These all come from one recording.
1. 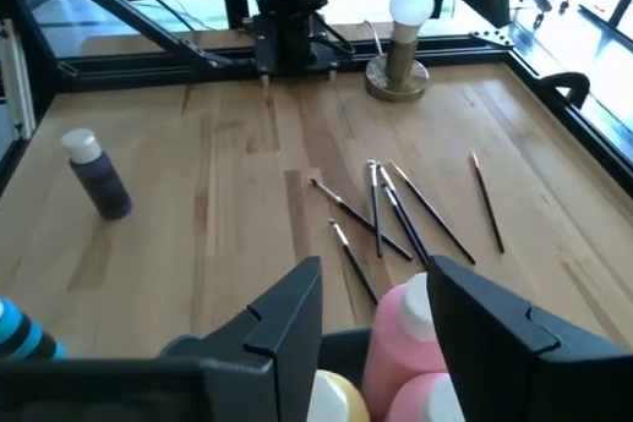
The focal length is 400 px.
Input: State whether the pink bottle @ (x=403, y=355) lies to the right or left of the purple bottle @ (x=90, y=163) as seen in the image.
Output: Right
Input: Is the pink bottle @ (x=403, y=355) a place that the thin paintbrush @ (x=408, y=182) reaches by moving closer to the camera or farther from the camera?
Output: Closer
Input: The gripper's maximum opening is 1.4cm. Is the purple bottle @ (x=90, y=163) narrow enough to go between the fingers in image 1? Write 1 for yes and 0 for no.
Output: 0
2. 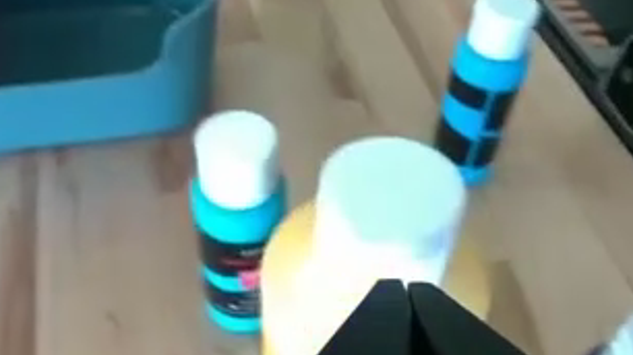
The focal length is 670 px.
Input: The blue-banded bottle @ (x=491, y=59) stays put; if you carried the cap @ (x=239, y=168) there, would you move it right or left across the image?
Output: Right
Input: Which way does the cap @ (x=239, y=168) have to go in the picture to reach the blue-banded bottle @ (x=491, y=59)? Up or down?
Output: Up
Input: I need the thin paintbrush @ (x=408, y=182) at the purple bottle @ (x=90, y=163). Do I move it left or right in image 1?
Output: Left
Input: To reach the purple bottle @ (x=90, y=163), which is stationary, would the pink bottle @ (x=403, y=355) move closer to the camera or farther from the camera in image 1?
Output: Farther
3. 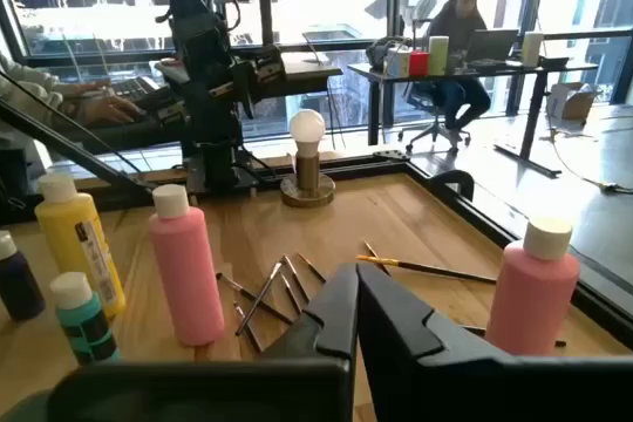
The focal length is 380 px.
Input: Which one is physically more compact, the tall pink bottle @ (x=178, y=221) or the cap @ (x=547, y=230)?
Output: The cap
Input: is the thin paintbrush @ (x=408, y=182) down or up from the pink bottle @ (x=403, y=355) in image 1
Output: Up
